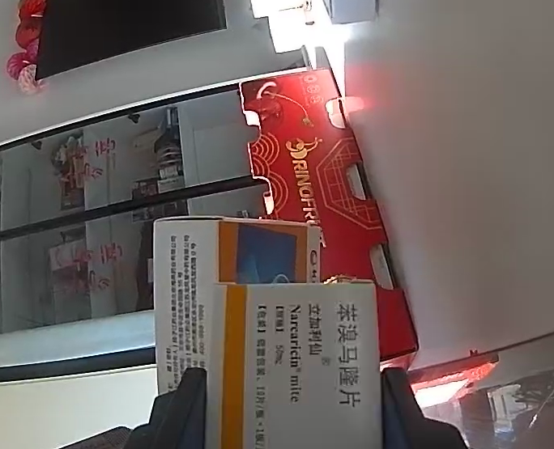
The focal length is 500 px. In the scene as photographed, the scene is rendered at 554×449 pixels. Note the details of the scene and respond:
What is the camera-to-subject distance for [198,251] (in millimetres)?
156

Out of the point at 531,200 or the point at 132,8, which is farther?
the point at 132,8

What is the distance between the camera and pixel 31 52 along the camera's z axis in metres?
2.441

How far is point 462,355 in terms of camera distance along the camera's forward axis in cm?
22.3

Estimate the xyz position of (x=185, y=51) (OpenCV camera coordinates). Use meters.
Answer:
(-0.465, -0.874, 2.370)

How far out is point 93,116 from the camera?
214.0 centimetres

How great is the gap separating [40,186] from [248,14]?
135.1 centimetres

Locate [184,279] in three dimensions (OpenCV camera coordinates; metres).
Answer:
(-0.030, 0.018, 0.158)

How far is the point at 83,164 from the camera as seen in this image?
2.087 meters

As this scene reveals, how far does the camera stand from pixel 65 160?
2110 millimetres

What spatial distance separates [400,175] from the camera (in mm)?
289

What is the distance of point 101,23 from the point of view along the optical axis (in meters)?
2.449

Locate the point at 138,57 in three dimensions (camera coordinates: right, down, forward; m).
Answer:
(-0.715, -0.864, 2.386)

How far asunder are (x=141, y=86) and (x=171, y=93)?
17.2cm

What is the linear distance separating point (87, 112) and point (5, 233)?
2.349 ft

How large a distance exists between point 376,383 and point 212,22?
2553 millimetres

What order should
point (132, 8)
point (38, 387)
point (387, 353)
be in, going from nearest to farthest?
point (387, 353) → point (38, 387) → point (132, 8)

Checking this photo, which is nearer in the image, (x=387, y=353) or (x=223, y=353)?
(x=223, y=353)

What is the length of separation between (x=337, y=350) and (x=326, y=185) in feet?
0.964

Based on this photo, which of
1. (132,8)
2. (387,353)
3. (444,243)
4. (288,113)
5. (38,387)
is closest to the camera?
(444,243)

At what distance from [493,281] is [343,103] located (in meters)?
0.300

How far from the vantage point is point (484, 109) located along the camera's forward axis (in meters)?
0.153

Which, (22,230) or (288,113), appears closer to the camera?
(288,113)
